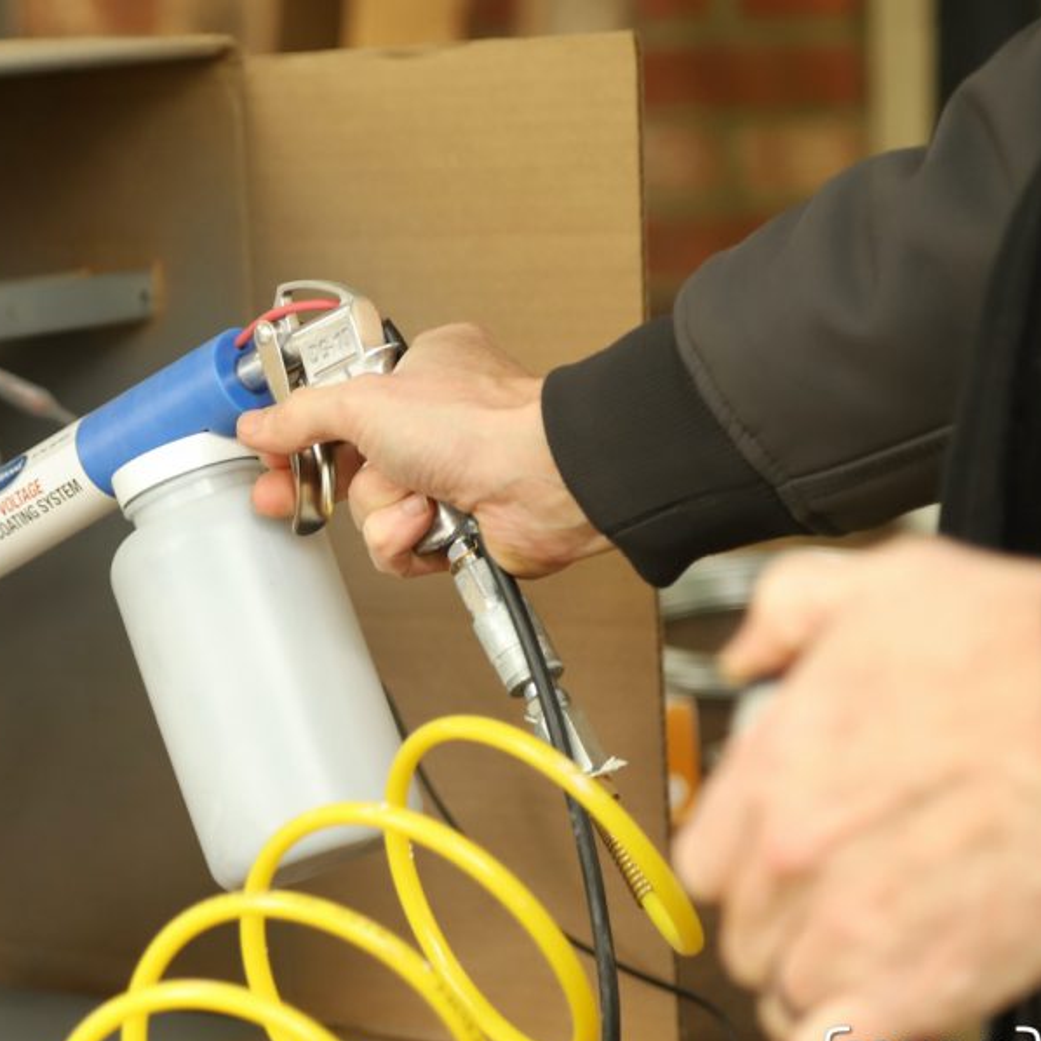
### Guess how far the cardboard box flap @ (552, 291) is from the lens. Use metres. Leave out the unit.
1.36

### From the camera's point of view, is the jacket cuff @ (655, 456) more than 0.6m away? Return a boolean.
True

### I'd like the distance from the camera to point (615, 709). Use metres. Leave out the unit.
1.37

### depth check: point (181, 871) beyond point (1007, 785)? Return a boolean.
True

